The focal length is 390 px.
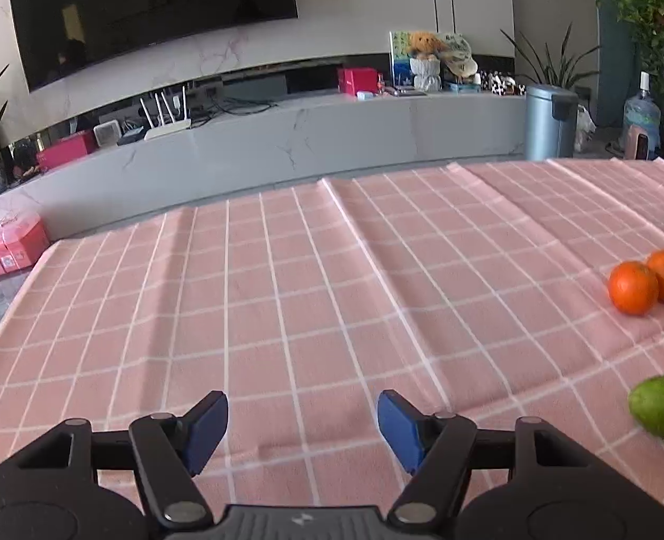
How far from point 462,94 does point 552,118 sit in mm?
420

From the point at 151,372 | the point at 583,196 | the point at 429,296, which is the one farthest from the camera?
the point at 583,196

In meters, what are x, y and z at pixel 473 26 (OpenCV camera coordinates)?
(0.736, -1.246, 1.625)

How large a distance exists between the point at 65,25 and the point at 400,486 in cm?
185.4

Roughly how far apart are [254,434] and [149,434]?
112 mm

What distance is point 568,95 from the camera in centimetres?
129.0

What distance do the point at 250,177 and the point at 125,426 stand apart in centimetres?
145.2

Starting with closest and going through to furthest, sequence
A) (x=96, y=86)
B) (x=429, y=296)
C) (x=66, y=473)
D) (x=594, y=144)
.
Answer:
(x=66, y=473) → (x=429, y=296) → (x=96, y=86) → (x=594, y=144)

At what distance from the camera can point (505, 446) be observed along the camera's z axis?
0.087m

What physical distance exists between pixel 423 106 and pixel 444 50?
389mm

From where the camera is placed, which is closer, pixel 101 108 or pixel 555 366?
pixel 555 366

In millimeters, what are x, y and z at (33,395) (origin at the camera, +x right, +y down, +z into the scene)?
(-213, 86, 210)

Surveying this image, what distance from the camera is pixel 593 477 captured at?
0.197 feet

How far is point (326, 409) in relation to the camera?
0.197 meters

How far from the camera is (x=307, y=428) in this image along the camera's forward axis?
187 millimetres

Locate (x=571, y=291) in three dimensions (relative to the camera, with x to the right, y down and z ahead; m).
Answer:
(0.184, 0.012, 0.261)

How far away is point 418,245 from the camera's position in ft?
1.081

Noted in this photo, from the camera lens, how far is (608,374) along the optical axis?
19.2cm

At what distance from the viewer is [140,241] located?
39.1 cm

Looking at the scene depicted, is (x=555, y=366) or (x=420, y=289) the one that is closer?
(x=555, y=366)

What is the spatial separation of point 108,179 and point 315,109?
881 millimetres

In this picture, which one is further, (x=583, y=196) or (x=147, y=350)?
(x=583, y=196)

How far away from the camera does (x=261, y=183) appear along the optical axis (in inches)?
61.93
